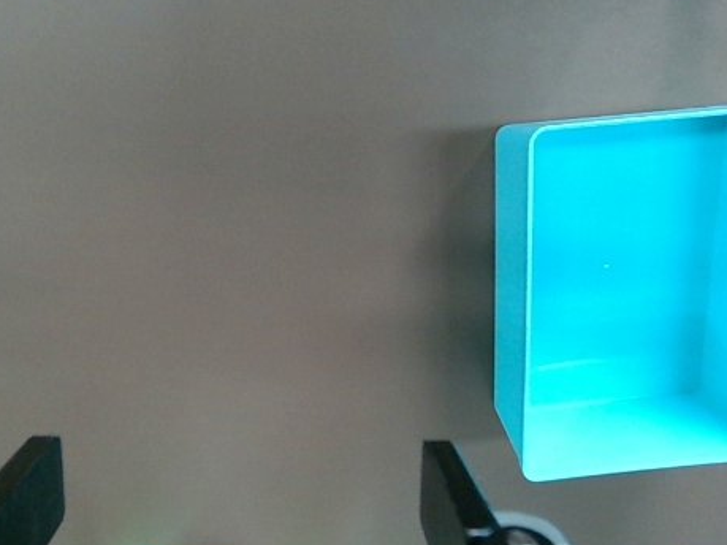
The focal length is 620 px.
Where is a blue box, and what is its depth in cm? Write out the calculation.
Position in the image: (645, 224)
Edge pixels: (643, 114), (643, 468)
Apparent span = 468 - 114 = 354 px
Actual span ≈ 32.3 cm
Distance = focal length * actual span / apparent span = 620 * 32.3 / 354 = 56.6 cm
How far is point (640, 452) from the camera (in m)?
0.560
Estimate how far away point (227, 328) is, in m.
0.610
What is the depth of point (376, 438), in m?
0.647
